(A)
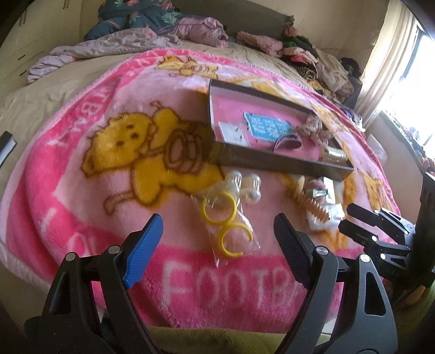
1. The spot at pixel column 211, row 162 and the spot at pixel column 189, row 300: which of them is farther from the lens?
The spot at pixel column 211, row 162
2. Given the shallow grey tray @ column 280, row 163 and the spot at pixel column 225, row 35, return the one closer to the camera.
The shallow grey tray @ column 280, row 163
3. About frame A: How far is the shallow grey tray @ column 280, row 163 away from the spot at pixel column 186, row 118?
17.3 cm
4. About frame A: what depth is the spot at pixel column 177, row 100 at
30.4 cm
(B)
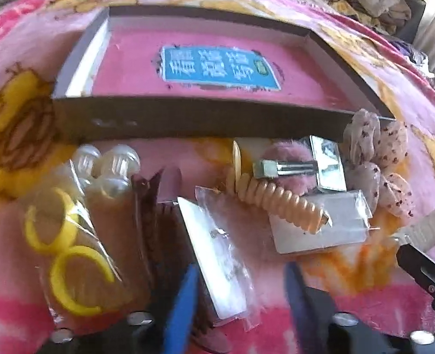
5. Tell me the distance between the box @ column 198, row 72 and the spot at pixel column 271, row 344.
24.6 cm
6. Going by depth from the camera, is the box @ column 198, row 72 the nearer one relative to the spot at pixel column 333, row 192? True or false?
False
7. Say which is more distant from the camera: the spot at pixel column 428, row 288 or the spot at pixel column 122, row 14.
The spot at pixel column 122, row 14
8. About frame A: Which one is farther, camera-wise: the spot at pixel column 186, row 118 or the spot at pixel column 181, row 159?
The spot at pixel column 186, row 118
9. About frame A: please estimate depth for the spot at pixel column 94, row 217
14.6 cm
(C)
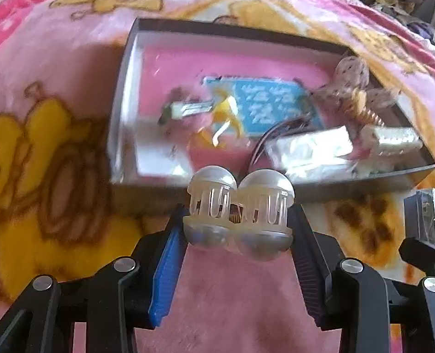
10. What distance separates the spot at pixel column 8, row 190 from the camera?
17.1 cm
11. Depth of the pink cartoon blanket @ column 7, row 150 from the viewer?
18.9 cm
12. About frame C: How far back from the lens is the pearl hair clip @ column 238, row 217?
10.8 cm
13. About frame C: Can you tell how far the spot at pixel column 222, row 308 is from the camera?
17.1 cm
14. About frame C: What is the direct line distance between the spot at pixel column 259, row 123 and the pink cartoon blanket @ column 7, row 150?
23.2 cm
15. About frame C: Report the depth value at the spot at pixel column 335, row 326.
6.6 cm
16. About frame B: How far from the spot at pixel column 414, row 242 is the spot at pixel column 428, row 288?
5.1 cm
